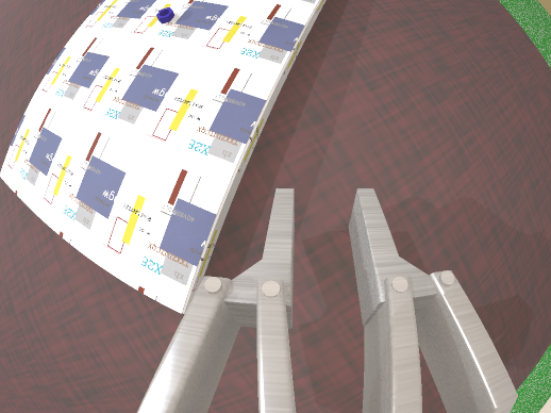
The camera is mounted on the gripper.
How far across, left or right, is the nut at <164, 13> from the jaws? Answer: Estimate: 94 millimeters to the left.
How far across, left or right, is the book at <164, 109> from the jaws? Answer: Estimate: 75 millimeters to the left.
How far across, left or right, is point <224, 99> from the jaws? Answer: Estimate: 45 millimeters to the left.
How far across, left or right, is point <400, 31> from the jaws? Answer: Estimate: 65 millimeters to the right.
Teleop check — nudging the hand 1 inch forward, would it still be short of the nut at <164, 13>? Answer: yes
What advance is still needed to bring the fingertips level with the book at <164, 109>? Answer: The book at <164, 109>: 35 millimeters.
